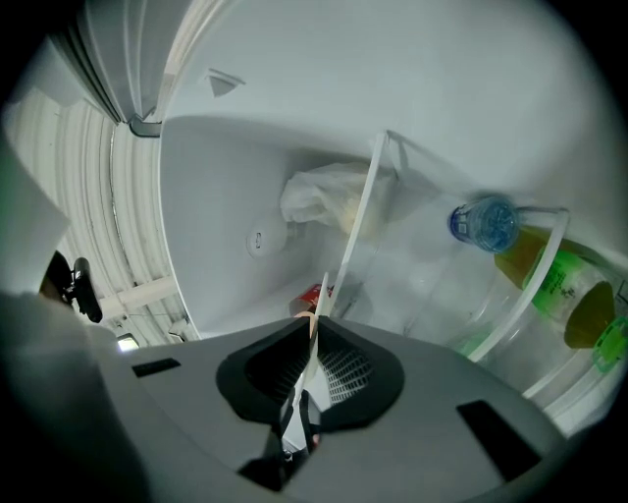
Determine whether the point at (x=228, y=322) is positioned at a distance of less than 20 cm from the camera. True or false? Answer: False
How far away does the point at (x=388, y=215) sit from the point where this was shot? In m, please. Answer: Around 0.370 m.
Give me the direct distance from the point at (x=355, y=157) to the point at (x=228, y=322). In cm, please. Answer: My estimate is 46.2 cm.
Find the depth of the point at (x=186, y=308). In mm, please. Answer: Approximately 232 mm.
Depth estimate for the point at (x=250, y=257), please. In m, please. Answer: Its depth is about 0.320 m.
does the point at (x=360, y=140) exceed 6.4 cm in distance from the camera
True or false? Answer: True
